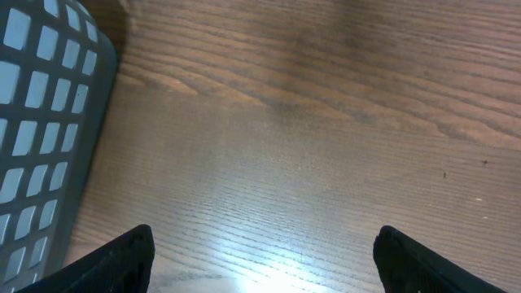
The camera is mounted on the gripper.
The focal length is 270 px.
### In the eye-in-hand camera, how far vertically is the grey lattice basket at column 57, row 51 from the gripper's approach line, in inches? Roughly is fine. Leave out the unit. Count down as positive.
-2

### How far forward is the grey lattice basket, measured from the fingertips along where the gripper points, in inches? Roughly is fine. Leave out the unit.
5

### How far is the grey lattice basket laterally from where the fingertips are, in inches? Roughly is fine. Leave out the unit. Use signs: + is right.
-6

